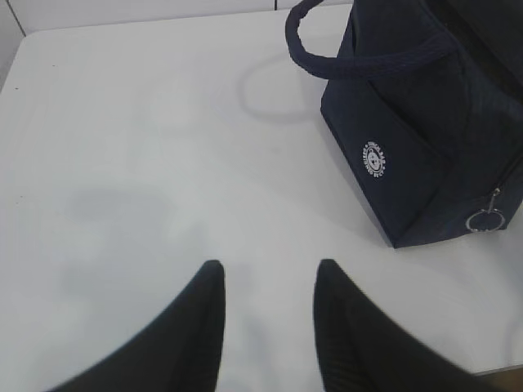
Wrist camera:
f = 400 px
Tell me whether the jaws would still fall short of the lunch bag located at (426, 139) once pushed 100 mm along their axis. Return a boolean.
true
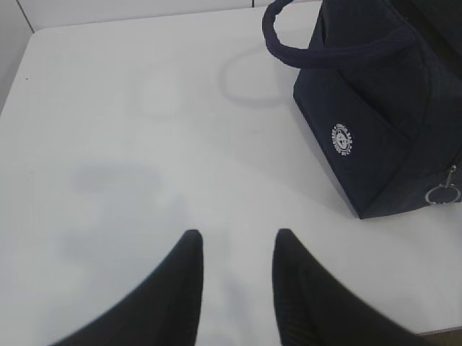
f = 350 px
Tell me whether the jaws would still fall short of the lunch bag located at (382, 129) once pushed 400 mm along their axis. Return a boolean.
false
